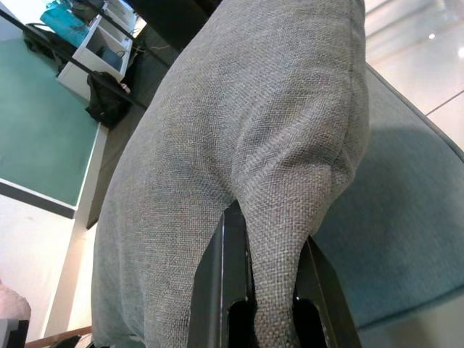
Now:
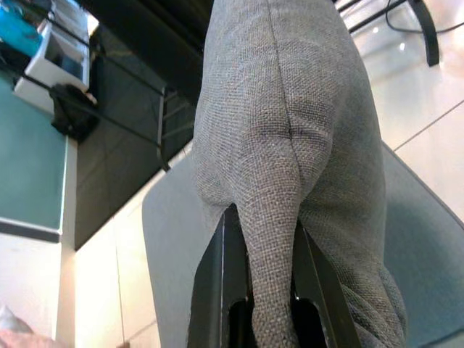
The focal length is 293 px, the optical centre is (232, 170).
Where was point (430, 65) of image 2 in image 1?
out of view
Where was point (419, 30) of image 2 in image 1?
out of view
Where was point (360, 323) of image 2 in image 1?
on the gripper
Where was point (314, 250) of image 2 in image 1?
on the gripper
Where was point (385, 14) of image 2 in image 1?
out of view
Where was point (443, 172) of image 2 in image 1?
out of view
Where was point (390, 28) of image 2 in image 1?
out of view
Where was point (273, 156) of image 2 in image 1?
moved
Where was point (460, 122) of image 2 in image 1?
out of view
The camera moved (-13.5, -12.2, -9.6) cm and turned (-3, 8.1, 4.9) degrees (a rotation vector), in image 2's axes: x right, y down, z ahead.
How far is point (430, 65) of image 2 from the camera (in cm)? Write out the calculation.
Match in image 1: out of view, so can't triangulate
Depth by eye: about 84.4 cm
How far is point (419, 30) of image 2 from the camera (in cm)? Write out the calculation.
Match in image 1: out of view, so can't triangulate
Depth by eye: about 90.8 cm
